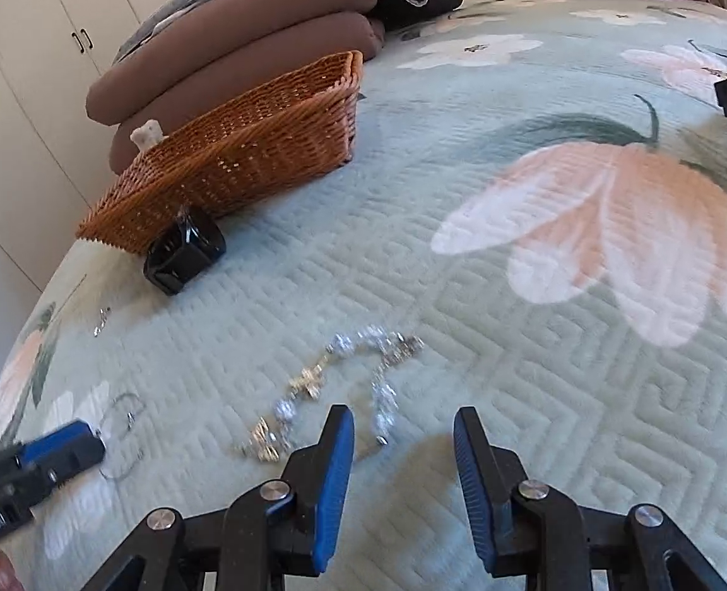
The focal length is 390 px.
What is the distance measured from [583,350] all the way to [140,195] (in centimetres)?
30.0

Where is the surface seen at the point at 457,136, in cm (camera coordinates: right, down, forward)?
(6.6, -11.8, 26.1)

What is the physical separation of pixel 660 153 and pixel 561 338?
16.0cm

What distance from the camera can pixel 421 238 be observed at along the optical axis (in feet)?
0.643

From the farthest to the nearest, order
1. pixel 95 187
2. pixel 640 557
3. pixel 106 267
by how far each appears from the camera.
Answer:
pixel 95 187 → pixel 106 267 → pixel 640 557

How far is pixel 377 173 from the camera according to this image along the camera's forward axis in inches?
10.21

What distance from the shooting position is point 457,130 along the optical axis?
0.268 meters

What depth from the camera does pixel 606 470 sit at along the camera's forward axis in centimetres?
9.5

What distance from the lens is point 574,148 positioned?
0.676ft

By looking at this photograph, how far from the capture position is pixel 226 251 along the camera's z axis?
10.42 inches

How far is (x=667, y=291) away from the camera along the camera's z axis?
12.4 centimetres

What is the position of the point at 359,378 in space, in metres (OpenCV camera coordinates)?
(-0.002, 0.033, 0.153)

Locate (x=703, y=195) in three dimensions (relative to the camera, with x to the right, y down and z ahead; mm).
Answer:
(182, -59, 146)

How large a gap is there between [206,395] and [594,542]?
176 millimetres

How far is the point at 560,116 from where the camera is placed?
0.238m

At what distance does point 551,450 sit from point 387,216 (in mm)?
155

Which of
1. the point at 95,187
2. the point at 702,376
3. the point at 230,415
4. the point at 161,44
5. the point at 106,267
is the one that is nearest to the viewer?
the point at 702,376

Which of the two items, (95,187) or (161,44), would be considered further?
(95,187)

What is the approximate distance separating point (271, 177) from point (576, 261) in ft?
0.717

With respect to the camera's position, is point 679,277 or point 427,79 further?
point 427,79

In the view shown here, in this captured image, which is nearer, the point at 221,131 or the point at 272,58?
the point at 221,131

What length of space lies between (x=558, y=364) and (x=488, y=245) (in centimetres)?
7.0

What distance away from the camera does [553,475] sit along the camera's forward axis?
10.1 cm
